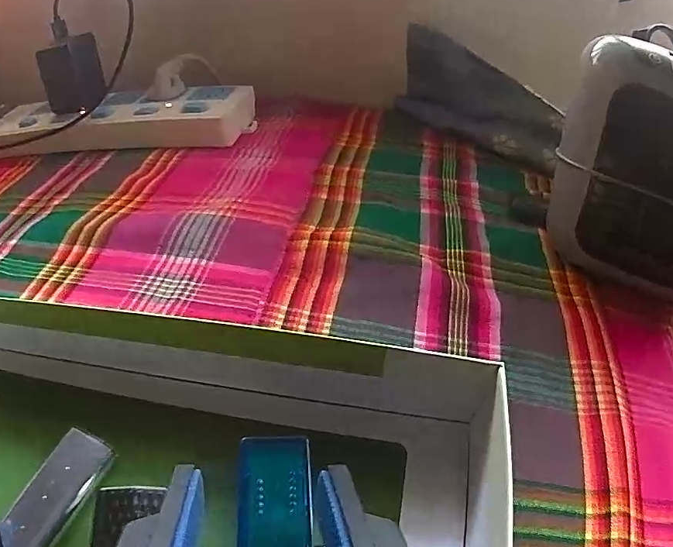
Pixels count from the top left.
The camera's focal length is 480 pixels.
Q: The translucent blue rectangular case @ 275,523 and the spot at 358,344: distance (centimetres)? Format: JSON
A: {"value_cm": 6.0}
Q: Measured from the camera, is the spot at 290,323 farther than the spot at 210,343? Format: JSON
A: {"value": true}
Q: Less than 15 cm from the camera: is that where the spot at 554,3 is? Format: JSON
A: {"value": false}
